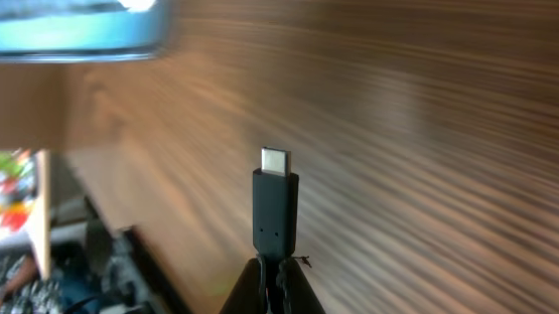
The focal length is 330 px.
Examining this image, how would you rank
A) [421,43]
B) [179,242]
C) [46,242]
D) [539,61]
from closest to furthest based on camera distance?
[539,61] → [421,43] → [179,242] → [46,242]

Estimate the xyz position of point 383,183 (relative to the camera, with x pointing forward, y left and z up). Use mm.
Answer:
(157, -50, -13)

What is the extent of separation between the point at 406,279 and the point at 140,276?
11.07 inches

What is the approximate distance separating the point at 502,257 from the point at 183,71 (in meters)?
0.263

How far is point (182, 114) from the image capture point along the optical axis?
29.5 centimetres

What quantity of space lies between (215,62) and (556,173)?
0.217m

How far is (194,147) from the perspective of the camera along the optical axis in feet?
0.934

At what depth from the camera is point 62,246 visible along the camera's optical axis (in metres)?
1.831

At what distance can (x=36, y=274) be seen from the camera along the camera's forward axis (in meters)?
1.690

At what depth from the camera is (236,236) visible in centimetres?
25.0

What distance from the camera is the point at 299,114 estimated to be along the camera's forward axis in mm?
193

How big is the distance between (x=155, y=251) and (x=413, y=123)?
0.320m

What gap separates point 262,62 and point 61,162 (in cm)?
192.3

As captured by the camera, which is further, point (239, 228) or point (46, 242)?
point (46, 242)

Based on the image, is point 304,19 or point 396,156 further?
point 304,19

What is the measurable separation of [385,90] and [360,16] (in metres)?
0.039

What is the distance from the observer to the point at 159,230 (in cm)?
35.4

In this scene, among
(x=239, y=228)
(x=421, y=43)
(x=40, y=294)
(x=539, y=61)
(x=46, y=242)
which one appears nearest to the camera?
(x=539, y=61)

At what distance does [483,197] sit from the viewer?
0.416 ft

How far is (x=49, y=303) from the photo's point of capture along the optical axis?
5.717 ft

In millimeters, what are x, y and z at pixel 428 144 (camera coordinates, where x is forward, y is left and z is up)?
(141, -64, 5)

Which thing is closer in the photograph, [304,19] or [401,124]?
[401,124]

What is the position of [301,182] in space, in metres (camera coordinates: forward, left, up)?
(0.196, -0.013, -0.015)
